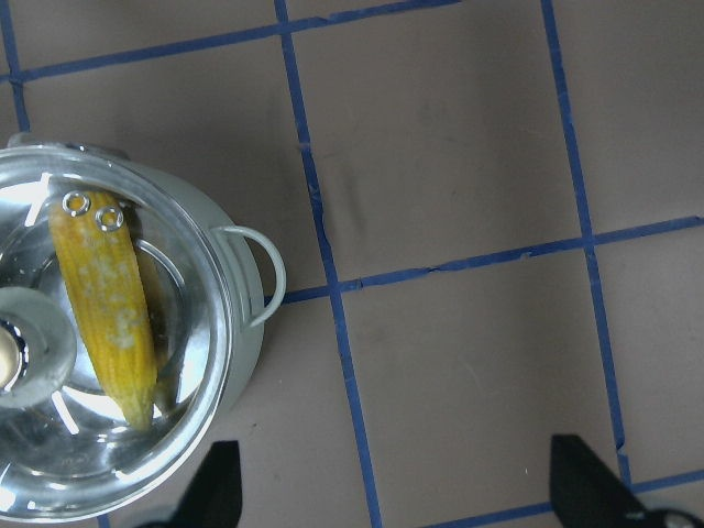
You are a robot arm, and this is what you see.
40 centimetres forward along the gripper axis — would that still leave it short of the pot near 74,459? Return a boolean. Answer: False
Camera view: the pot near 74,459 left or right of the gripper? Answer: Left
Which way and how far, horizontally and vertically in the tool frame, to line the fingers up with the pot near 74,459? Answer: Left: 21.4 centimetres; down: 10.5 centimetres
